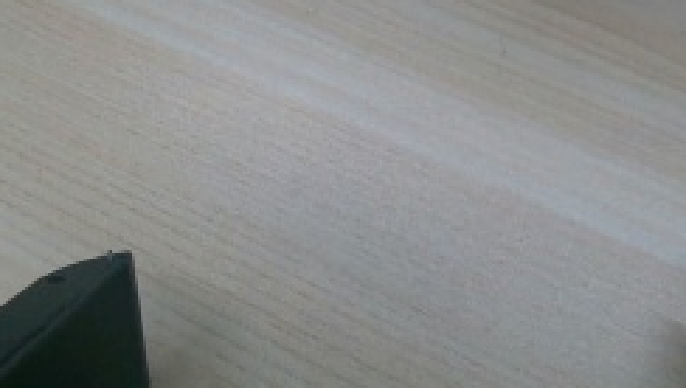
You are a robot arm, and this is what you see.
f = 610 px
The depth of the spot at [442, 231] is 10.8 cm.
The range from the camera to the spot at [240, 71] is 13.0 cm.
From the spot at [442, 231] to the spot at [617, 147] it is 3.9 cm.
